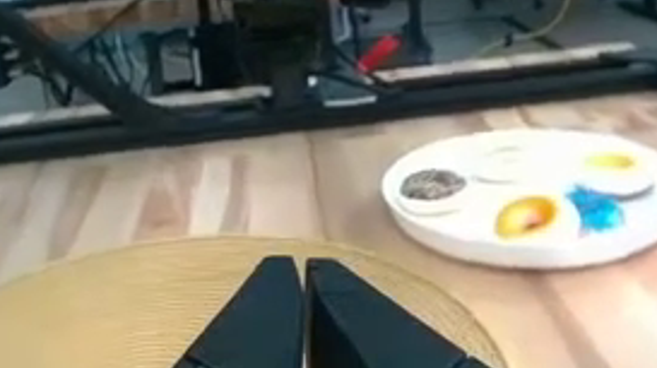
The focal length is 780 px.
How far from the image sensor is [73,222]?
0.60 m

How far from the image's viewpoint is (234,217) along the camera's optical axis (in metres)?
0.59

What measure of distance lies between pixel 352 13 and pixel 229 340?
665 millimetres

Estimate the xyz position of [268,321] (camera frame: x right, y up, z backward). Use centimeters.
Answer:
(-0.7, -1.5, -8.3)

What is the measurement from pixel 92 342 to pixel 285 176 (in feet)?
0.85

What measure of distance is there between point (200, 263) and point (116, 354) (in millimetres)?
109

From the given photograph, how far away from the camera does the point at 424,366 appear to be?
7.5 centimetres

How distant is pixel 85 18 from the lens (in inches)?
66.70

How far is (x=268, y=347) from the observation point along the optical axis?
77 millimetres

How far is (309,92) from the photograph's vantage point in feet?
2.56

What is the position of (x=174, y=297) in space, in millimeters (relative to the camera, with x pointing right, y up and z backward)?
(-97, -70, -481)

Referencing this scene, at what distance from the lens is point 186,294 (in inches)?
19.03

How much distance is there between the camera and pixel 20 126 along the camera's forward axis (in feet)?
2.61

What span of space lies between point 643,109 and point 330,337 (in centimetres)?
70.9

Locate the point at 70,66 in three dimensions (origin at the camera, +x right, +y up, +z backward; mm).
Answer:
(-243, 111, -713)

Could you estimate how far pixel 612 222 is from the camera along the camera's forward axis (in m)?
0.50
